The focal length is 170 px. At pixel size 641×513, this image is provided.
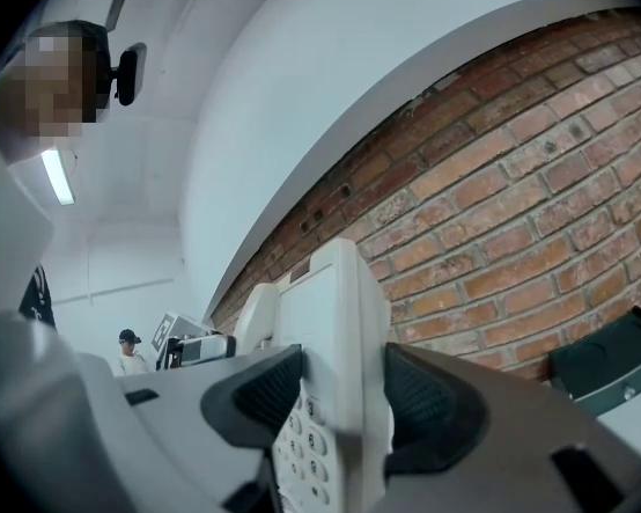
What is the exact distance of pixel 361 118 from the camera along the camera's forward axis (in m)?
0.298

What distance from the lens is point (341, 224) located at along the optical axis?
48.3 centimetres

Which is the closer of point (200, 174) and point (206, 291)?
point (200, 174)

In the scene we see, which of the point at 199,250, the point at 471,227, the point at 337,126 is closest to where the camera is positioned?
the point at 471,227

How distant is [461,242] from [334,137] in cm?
33.8

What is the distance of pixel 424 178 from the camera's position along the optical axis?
0.317 m

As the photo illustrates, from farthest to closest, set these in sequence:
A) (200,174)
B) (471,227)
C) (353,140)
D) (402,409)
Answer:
(200,174) > (353,140) > (471,227) > (402,409)

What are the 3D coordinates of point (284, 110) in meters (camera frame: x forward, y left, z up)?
(0.395, 0.107, 0.391)

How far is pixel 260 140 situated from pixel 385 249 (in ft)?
1.616

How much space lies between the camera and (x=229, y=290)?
1.289 m

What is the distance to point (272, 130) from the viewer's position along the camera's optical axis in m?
0.435

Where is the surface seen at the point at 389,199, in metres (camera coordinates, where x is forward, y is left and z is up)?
(0.379, -0.159, 0.134)

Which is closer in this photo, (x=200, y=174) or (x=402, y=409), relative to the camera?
(x=402, y=409)

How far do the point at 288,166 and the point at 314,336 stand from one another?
0.402 meters

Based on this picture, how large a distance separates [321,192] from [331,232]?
12.8 centimetres

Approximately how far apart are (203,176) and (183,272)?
1.643 metres

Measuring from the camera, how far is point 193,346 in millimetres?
154

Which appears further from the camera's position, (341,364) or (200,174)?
(200,174)

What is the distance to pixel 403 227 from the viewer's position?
36.4cm

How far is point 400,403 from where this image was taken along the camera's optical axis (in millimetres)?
67

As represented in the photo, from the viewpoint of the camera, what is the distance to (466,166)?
252 mm

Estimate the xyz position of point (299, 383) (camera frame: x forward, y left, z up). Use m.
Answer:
(0.095, 0.015, -0.079)

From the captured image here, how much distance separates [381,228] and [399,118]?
27.4cm
